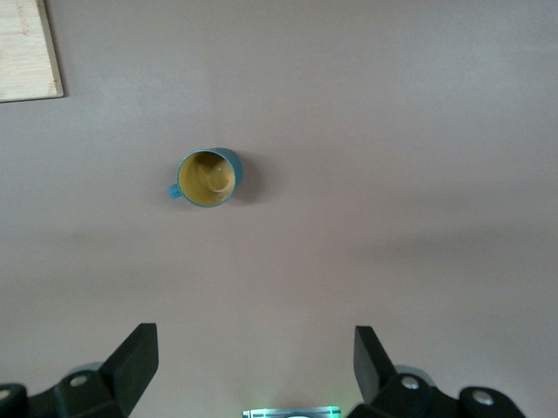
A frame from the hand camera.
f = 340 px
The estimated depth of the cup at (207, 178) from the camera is 56.1 centimetres.
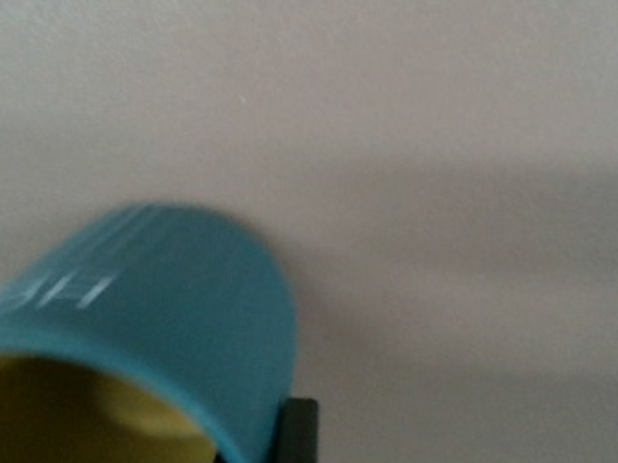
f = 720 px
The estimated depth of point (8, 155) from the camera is 20.3 centimetres.
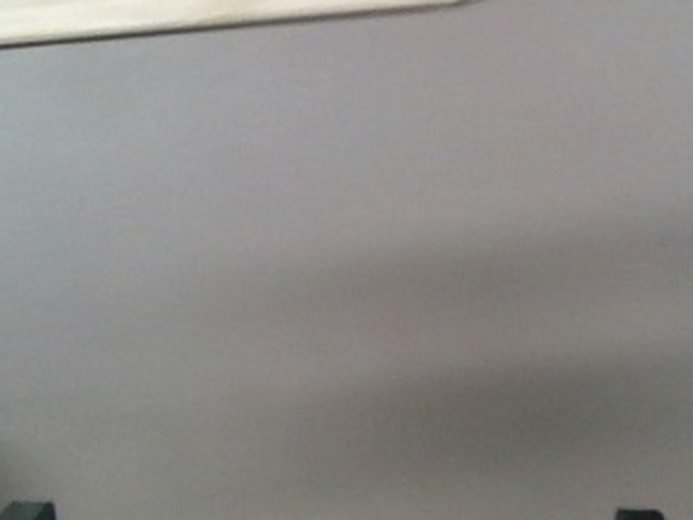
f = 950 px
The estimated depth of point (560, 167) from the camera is 39.8 centimetres.
